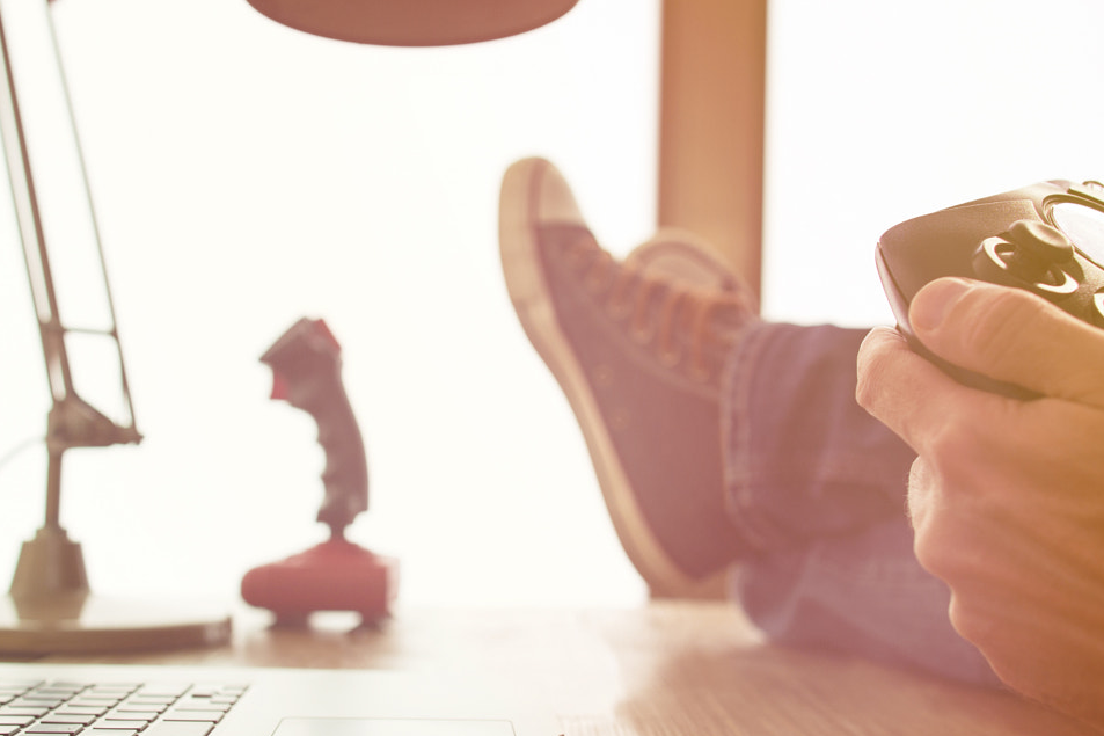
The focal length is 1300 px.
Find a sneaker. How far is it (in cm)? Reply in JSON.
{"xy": [634, 369], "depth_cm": 78.6}
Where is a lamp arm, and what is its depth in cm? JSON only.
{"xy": [15, 138], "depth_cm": 63.1}
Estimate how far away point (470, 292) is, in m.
1.024
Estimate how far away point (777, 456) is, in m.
0.638
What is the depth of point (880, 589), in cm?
61.0
